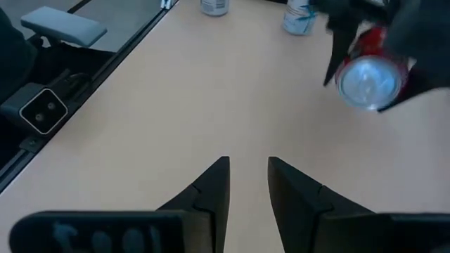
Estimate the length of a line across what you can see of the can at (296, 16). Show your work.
Real size ≈ 5.4 cm
Opposite edges: (284, 14), (314, 19)
Apparent size = √((314 - 284)² + (19 - 14)²) = 30 px
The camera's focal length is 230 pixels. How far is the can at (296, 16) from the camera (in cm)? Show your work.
Depth = focal length · real size / apparent size = 230 · 5.4 / 30 = 41.4 cm
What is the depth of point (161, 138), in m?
0.28
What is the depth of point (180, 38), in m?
0.41
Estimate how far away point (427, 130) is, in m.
0.30
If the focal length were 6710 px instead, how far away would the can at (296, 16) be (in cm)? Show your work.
Depth = focal length · real size / apparent size = 6710 · 5.4 / 30 = 1207.8 cm
